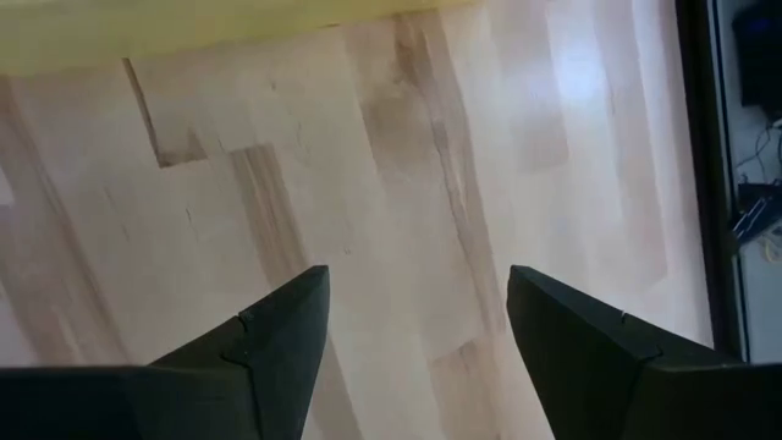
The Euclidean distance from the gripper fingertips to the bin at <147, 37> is one hundred fifteen millimetres.
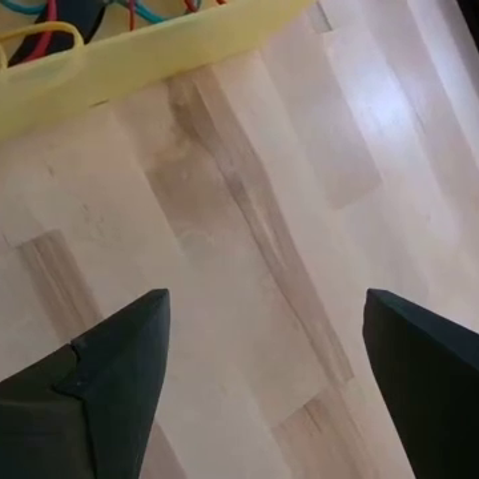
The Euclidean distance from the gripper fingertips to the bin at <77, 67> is ninety-six millimetres.
